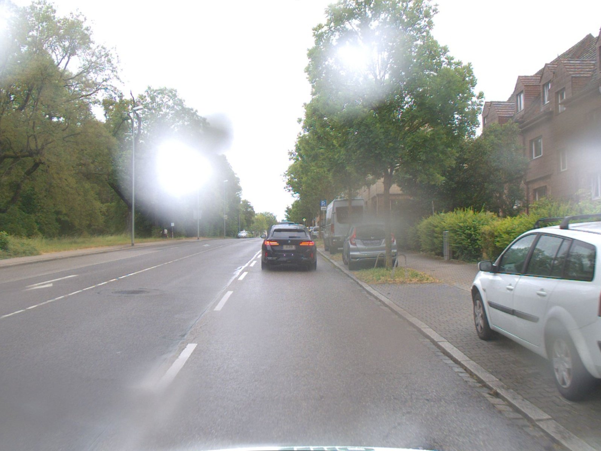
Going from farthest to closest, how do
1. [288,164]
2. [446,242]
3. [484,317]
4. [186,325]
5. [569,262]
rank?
[288,164] > [446,242] > [186,325] > [484,317] > [569,262]

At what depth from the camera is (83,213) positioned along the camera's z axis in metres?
45.5

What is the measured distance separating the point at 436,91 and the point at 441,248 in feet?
30.6

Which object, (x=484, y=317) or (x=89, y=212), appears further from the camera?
(x=89, y=212)

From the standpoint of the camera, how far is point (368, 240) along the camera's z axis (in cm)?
2012

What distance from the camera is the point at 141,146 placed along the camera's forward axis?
66.5m

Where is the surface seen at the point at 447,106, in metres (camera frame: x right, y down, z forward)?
(4.03, -3.10, 16.57)

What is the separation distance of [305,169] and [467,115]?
28.3 metres

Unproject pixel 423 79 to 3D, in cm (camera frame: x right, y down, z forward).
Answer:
(335, -380, 1657)

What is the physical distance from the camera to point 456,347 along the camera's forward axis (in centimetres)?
769

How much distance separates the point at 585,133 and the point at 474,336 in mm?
23013

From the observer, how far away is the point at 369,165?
18.0 m

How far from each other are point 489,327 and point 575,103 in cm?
2406

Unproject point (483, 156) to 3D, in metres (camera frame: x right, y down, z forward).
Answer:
(7.91, -2.85, 26.21)

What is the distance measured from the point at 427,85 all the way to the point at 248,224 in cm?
699

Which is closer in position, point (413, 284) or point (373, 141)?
point (413, 284)

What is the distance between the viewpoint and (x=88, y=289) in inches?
538

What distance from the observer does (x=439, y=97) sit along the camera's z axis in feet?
54.1

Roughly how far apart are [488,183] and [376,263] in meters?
9.96

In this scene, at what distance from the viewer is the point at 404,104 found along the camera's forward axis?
17.7 meters

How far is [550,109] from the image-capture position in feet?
102

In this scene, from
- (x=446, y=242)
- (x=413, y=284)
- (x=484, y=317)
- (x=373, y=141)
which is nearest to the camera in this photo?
(x=484, y=317)

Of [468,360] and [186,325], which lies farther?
[186,325]
